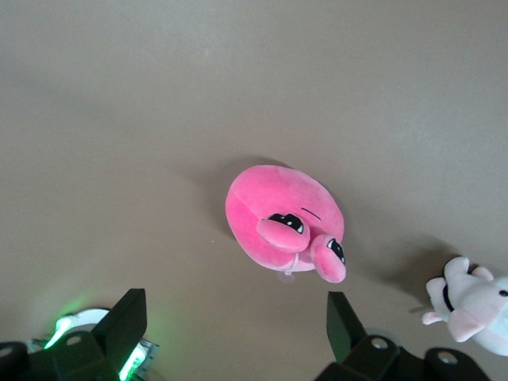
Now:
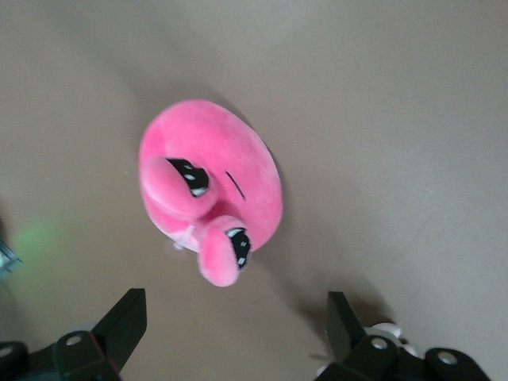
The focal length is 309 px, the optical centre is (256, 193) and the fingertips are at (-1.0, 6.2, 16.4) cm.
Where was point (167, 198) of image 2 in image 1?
[289, 242]
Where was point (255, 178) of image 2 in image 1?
[319, 202]
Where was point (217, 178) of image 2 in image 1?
[299, 214]
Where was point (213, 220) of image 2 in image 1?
[312, 242]
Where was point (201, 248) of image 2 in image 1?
[315, 264]
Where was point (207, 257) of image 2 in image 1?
[323, 267]
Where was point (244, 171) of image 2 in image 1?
[311, 202]
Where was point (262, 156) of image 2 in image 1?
[314, 185]
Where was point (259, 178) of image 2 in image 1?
[321, 200]
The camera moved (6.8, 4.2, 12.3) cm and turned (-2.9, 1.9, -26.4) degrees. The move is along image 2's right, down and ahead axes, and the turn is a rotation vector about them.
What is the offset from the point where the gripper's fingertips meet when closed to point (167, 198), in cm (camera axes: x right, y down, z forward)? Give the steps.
Match in image 1: (289, 242)
Lens distortion: small
With the camera's turn undone = (289, 242) rotated by (2.9, -1.9, 26.4) degrees = (257, 234)
Shift in x = 257 − 167 = 90 px
Pixels from centre = 257 − 256 = 1 px
Depth = (focal length × move right − pixels from centre × move ahead) / shift = (309 × 6.8 − 1 × 12.3) / 90 = (2101.2 − 12.3) / 90 = 2088.9 / 90 = 23.2 cm
Right of the camera = (x − centre x) × depth / focal length = (167 − 256) × 23.2 / 309 = -6.7 cm
Down from the camera = (y − centre y) × depth / focal length = (198 − 193) × 23.2 / 309 = 0.4 cm
Offset = (right, down, depth) − fingertips = (-6.7, 0.4, 23.2) − (-1.0, 6.2, 16.4) = (-5.7, -5.8, 6.8) cm
If I closed now, would that point be between the fingertips? no
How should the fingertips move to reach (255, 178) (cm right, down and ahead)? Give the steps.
Match in image 1: (319, 202)
Lens distortion: small
With the camera's turn undone = (319, 202) rotated by (2.9, -1.9, 26.4) degrees = (302, 211)
Shift in x = 302 − 255 = 47 px
Pixels from centre = 302 − 256 = 46 px
Depth = (focal length × move right − pixels from centre × move ahead) / shift = (309 × 6.8 − 46 × 12.3) / 47 = (2101.2 − 565.8) / 47 = 1535.4 / 47 = 32.7 cm
Right of the camera = (x − centre x) × depth / focal length = (255 − 256) × 32.7 / 309 = -0.1 cm
Down from the camera = (y − centre y) × depth / focal length = (178 − 193) × 32.7 / 309 = -1.6 cm
Offset = (right, down, depth) − fingertips = (-0.1, -1.6, 32.7) − (-1.0, 6.2, 16.4) = (0.9, -7.8, 16.3) cm
If I closed now, would that point be between the fingertips? no
